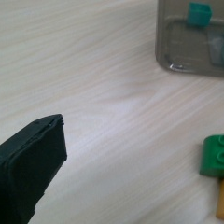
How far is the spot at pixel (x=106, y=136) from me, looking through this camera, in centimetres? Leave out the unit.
20.6
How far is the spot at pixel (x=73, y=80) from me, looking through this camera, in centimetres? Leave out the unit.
25.0
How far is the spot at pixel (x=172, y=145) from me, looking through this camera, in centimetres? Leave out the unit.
19.4
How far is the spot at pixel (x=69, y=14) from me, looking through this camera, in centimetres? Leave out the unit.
33.0
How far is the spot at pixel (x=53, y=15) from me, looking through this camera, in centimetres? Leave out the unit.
33.0
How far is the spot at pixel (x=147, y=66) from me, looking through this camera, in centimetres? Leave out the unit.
25.5
